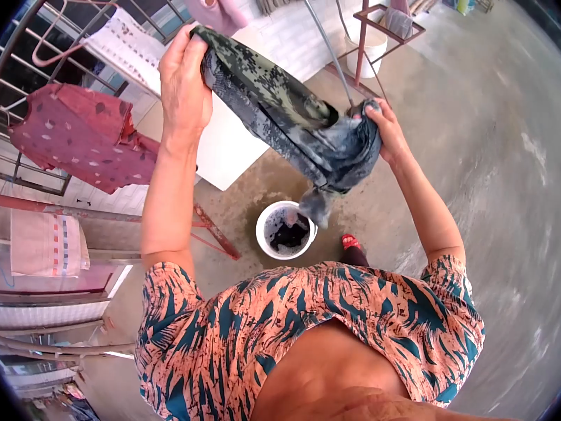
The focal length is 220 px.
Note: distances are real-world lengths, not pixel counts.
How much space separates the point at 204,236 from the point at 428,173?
1583mm

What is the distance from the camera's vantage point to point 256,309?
0.252 meters

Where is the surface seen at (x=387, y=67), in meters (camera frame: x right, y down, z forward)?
(0.886, -1.191, 1.346)

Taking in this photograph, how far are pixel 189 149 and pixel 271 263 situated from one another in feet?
4.023

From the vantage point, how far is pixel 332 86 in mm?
1386

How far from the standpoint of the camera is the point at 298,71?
1.319 metres

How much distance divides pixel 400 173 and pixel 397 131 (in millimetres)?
80

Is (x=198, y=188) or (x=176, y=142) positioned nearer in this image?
(x=176, y=142)

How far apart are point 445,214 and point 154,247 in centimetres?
49.7

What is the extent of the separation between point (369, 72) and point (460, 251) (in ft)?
4.499

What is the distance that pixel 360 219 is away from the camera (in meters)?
1.285

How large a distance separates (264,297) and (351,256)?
664mm

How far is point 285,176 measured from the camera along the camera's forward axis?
1.424m

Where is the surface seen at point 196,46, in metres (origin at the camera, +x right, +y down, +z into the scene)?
(-0.084, -0.161, 0.156)

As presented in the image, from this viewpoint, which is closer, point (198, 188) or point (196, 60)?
point (196, 60)

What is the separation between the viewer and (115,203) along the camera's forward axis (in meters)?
1.065

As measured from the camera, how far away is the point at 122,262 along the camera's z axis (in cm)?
143.2

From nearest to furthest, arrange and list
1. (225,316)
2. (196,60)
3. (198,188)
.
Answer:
(196,60), (225,316), (198,188)

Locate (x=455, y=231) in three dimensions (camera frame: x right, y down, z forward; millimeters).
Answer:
(323, 41, 302)

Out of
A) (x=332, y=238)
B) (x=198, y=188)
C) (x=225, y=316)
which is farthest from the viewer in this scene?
(x=198, y=188)

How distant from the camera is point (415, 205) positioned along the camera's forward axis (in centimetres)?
35.2

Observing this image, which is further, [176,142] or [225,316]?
[225,316]

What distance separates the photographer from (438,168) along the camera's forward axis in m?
1.192
